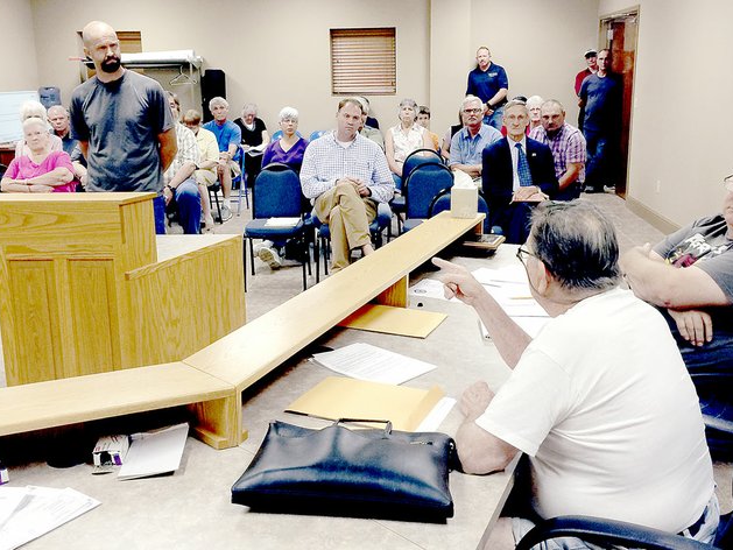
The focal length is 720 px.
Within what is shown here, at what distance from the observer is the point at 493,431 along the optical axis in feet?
4.35

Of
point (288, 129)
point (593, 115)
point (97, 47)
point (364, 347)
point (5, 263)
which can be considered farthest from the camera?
point (593, 115)

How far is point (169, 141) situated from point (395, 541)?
2979 millimetres

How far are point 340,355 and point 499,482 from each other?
797 millimetres

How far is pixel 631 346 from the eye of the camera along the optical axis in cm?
136

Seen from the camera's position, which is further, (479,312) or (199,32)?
(199,32)

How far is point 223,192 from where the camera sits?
8.63m

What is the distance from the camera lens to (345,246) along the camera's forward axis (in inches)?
196

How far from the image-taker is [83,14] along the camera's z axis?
36.6ft

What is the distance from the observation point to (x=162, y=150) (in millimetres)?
3800

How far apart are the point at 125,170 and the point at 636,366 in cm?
299

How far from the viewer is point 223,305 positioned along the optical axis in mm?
3460

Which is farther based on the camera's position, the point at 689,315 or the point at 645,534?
the point at 689,315

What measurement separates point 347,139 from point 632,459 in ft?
13.9

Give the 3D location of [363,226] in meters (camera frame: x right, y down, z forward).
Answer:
(-0.02, -0.33, 4.92)

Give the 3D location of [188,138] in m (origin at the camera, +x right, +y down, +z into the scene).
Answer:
(-1.64, -1.26, 6.60)

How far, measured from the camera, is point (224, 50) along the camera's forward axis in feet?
36.0

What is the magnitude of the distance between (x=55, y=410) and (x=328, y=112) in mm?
9911

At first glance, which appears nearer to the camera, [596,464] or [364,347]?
[596,464]

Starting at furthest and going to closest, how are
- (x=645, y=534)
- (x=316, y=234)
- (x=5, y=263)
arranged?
(x=316, y=234) > (x=5, y=263) > (x=645, y=534)

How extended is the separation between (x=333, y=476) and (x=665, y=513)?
644 millimetres

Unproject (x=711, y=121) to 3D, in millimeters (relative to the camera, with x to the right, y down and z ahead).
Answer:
(2742, -1218, 5730)

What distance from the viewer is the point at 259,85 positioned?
1102cm
